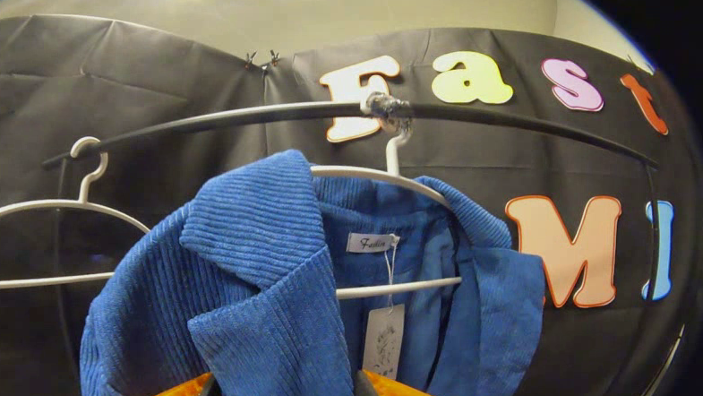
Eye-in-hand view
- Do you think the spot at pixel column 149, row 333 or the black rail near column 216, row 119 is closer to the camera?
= spot at pixel column 149, row 333
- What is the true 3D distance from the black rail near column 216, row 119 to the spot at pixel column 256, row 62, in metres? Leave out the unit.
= 1.075
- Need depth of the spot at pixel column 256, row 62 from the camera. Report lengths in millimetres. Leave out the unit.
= 1074
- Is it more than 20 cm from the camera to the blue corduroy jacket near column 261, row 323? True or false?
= false
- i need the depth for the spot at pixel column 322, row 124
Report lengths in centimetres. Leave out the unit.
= 88.6
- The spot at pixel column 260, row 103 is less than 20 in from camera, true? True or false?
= false
